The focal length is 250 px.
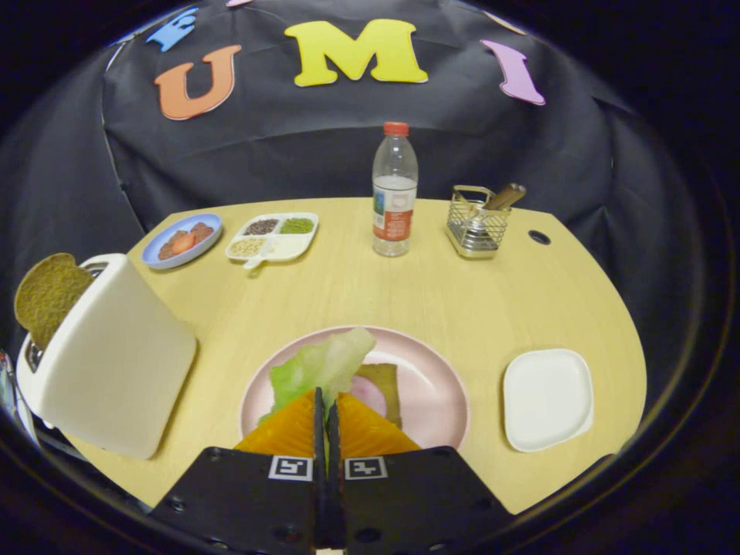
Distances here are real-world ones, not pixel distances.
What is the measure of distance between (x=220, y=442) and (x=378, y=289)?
0.959 ft

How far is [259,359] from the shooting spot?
245 mm

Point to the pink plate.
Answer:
(432, 385)

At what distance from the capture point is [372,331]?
249mm

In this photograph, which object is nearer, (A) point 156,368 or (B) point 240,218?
(A) point 156,368

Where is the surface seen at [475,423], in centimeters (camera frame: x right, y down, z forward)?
(11.2, 16.2, 18.7)

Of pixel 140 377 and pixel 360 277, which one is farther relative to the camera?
pixel 360 277

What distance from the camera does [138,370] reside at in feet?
0.435

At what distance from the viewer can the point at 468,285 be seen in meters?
0.345

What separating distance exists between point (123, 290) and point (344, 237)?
14.31 inches

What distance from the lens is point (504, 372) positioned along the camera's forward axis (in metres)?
0.231

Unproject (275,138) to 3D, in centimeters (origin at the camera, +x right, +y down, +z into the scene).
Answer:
(-24.8, -45.7, 55.9)

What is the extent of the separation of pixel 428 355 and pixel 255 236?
371mm

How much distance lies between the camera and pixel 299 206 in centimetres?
56.2

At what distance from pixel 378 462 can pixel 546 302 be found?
372 millimetres

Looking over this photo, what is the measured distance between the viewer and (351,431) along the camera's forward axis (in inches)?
3.45

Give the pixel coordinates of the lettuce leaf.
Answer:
(318, 364)

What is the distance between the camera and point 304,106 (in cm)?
50.1

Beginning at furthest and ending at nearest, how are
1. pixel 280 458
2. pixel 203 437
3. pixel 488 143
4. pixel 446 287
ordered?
1. pixel 488 143
2. pixel 446 287
3. pixel 203 437
4. pixel 280 458
